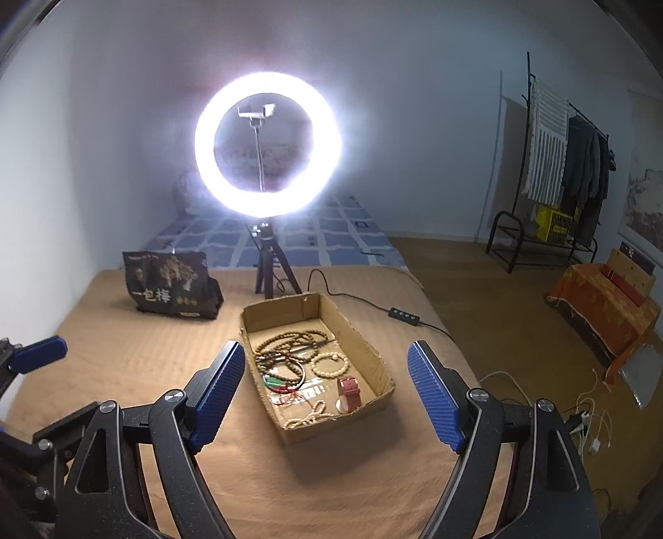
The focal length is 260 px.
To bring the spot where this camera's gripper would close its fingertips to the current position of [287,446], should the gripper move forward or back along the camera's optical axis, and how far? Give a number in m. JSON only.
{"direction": "forward", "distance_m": 0.156}

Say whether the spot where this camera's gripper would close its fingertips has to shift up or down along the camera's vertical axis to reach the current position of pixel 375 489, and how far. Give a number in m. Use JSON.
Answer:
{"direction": "down", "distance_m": 0.231}

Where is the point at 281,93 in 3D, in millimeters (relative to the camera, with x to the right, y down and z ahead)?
(-72, -290, 328)

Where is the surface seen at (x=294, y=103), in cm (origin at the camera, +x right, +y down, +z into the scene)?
(-5.2, -27.8, 34.3)

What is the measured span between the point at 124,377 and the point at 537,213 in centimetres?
252.4

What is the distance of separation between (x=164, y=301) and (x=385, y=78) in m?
1.744

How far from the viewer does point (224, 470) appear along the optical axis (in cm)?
23.9

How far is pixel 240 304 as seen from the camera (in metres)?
0.556

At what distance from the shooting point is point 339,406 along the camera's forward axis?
1.101 ft

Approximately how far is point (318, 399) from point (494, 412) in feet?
1.076

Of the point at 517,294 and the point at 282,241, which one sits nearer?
the point at 282,241

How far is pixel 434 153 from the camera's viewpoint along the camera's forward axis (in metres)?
1.570

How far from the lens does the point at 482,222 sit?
185.7cm

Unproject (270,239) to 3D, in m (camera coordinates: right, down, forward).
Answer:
(-0.107, -0.069, 0.479)

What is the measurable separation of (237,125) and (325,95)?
132.2 cm

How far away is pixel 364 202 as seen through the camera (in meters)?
1.737

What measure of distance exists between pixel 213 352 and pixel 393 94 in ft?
5.754

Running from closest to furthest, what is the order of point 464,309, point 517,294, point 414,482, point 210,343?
1. point 414,482
2. point 210,343
3. point 464,309
4. point 517,294

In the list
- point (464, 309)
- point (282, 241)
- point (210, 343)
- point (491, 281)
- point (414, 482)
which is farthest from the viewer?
point (491, 281)

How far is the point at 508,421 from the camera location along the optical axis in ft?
0.197

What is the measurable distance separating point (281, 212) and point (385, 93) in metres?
1.489

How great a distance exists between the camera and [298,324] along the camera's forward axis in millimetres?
505

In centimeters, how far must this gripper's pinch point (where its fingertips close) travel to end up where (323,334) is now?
34.9

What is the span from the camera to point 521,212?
63.56 inches

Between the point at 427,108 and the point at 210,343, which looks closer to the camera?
the point at 210,343

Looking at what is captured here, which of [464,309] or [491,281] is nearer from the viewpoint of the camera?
[464,309]

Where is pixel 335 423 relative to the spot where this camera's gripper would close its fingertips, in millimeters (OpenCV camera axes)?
(11, 150, 155)
